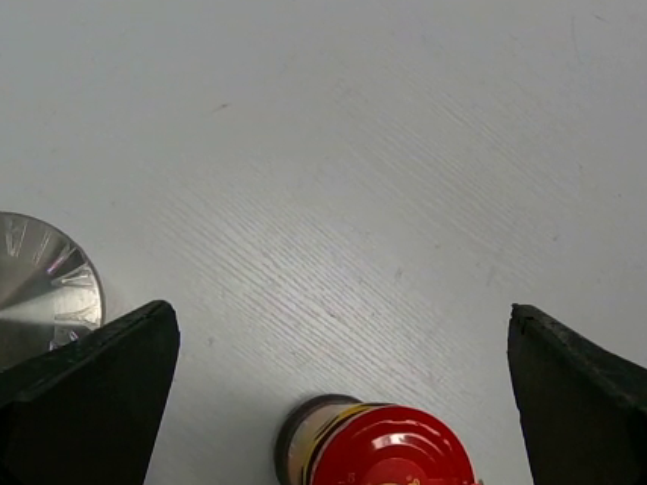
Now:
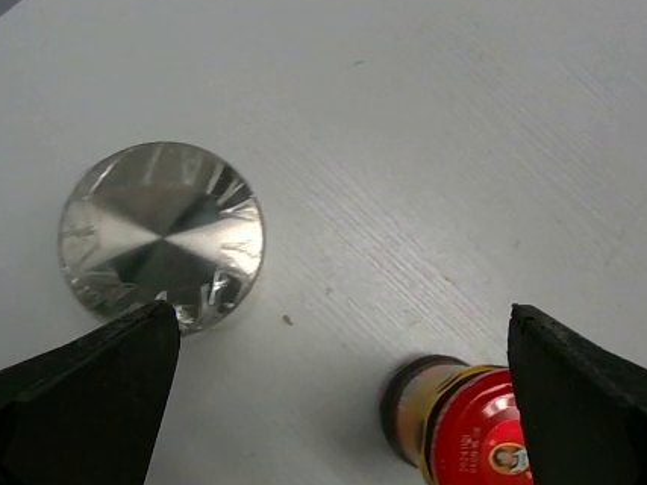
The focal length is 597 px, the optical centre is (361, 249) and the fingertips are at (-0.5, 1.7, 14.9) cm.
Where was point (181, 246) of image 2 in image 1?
[8, 322]
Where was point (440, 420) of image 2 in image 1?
[315, 468]
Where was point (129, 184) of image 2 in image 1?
out of view
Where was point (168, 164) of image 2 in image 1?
out of view
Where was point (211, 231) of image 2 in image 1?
[42, 303]
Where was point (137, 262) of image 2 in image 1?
out of view
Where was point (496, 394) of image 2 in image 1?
[371, 434]
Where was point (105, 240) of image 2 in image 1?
out of view
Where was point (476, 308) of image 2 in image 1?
[365, 342]
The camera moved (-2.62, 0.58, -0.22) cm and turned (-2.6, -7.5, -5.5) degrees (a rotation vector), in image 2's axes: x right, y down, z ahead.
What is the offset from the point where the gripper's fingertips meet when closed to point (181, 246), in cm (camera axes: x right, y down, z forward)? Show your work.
Same point in image 1: (8, 322)
Lens distortion: small
Without the rotation = (8, 322) rotated by (2.6, 7.5, 5.5) degrees = (104, 263)
Parallax in x = 104 - 181 = -77 px
Pixels from centre = 104 - 361 = -257 px
Depth = (focal length × move right - pixels from centre × move ahead) / parallax = (597 × (-2.62) - (-257) × (-0.22)) / (-77) = (-1564.14 - 56.54) / (-77) = -1620.68 / (-77) = 21.0 cm
Right of the camera = (x - centre x) × depth / focal length = (181 - 361) × 21.0 / 597 = -6.3 cm
Down from the camera = (y - centre y) × depth / focal length = (246 - 249) × 21.0 / 597 = -0.1 cm
From the fingertips = (right, down, depth) - fingertips = (-6.3, -0.1, 21.0) - (-0.5, 1.7, 14.9) = (-5.8, -1.8, 6.1) cm
Would the fingertips close on that exact spot? no
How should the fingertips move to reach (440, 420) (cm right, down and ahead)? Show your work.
Same point in image 1: (315, 468)
Lens distortion: small
Without the rotation = (315, 468) rotated by (2.6, 7.5, 5.5) degrees = (374, 435)
Parallax in x = 374 - 440 = -66 px
Pixels from centre = 374 - 361 = 13 px
Depth = (focal length × move right - pixels from centre × move ahead) / parallax = (597 × (-2.62) - 13 × (-0.22)) / (-66) = (-1564.14 - (-2.86)) / (-66) = -1561.28 / (-66) = 23.7 cm
Right of the camera = (x - centre x) × depth / focal length = (440 - 361) × 23.7 / 597 = 3.1 cm
Down from the camera = (y - centre y) × depth / focal length = (420 - 249) × 23.7 / 597 = 6.8 cm
From the fingertips = (right, down, depth) - fingertips = (3.1, 6.8, 23.7) - (-0.5, 1.7, 14.9) = (3.6, 5.1, 8.8) cm
Would the fingertips close on that exact spot? no
